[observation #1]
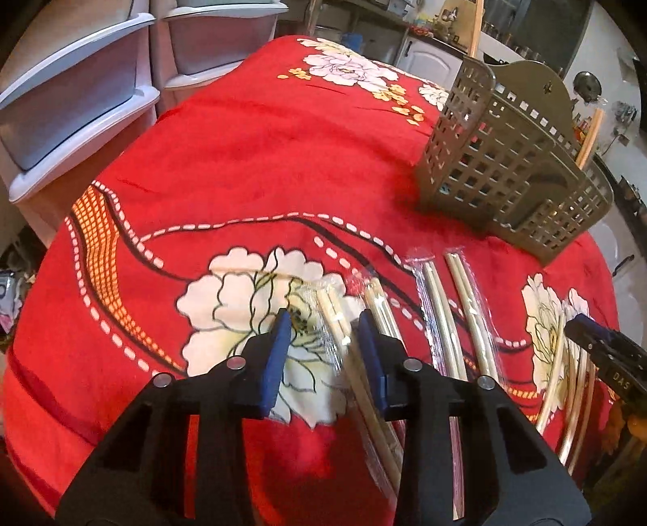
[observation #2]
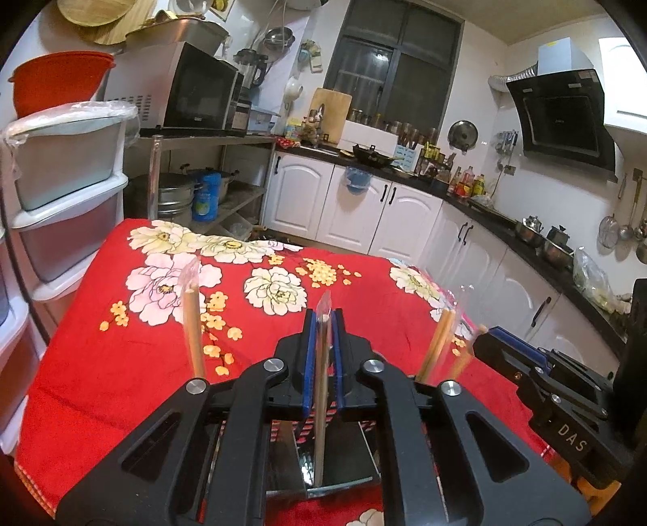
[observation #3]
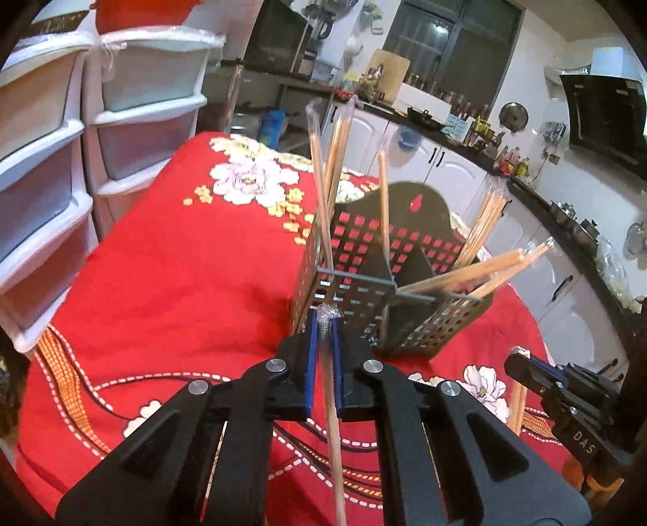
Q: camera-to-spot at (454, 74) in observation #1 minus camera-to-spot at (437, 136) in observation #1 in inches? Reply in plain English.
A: by 37.6 inches
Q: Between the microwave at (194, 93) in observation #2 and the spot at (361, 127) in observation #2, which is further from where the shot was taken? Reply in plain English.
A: My answer is the spot at (361, 127) in observation #2.
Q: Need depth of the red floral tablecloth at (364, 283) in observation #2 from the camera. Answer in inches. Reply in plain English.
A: 20.3 inches, roughly.
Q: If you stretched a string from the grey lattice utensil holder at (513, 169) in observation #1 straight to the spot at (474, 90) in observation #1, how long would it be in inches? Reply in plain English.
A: About 2.4 inches.
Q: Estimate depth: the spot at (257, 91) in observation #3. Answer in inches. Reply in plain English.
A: 49.5 inches from the camera.
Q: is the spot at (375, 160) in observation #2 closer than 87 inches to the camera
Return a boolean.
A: True
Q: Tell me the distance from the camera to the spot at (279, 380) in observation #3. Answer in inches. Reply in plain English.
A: The camera is 2.9 inches from the spot at (279, 380) in observation #3.
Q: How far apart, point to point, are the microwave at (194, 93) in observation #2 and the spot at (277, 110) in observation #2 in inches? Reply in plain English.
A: My estimate is 50.5 inches.
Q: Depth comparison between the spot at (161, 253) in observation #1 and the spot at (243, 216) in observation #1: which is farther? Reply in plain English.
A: The spot at (243, 216) in observation #1 is farther.
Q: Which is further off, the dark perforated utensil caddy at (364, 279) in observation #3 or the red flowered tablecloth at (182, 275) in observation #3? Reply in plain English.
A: Looks like the red flowered tablecloth.
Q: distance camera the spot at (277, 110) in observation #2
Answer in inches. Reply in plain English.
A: It's 65.8 inches away.
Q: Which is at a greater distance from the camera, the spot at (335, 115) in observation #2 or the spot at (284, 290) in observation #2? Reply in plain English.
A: I think the spot at (335, 115) in observation #2.
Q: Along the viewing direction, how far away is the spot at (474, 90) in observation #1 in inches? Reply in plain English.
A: Looks like 4.4 inches.
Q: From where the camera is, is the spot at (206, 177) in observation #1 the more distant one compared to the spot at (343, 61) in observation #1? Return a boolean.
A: False
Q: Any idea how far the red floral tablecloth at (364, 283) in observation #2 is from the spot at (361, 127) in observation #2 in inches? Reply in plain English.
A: 74.8 inches or so.
